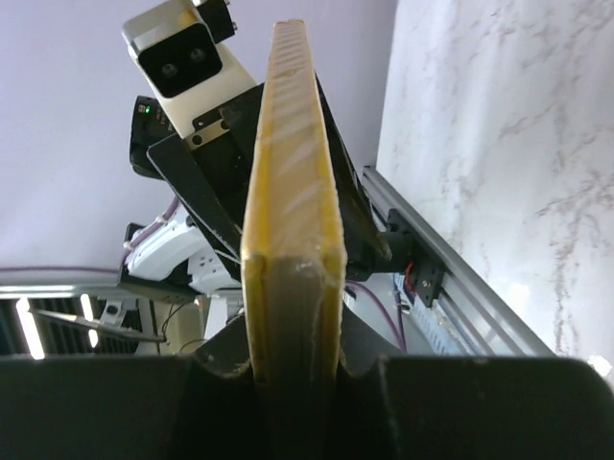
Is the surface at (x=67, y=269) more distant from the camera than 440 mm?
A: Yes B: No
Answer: A
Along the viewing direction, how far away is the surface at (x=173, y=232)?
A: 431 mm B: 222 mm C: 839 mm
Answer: A
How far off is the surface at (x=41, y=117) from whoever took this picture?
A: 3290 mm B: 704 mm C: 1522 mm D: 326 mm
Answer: B
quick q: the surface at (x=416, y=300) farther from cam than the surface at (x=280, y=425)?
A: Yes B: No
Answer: A
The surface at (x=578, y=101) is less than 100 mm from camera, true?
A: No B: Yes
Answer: A
